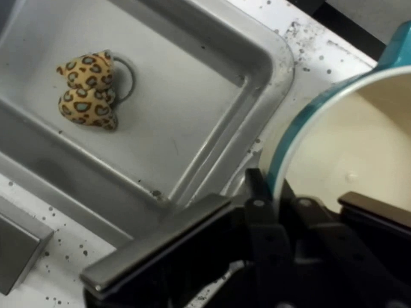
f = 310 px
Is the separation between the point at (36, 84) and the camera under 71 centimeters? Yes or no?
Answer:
yes
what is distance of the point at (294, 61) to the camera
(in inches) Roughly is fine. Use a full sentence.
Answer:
Seen from the camera, the point at (294, 61) lies at a depth of 8 inches.
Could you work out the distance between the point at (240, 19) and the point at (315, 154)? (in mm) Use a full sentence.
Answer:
As the crow flies, the point at (240, 19) to the point at (315, 154) is 104 millimeters.
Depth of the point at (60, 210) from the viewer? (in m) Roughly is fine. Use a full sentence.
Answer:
Relative to the camera, the point at (60, 210) sits at a depth of 0.24 meters.
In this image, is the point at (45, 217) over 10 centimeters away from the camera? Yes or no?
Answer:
yes
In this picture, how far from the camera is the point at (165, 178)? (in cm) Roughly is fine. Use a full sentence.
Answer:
From where the picture was taken, the point at (165, 178) is about 31 centimeters away.
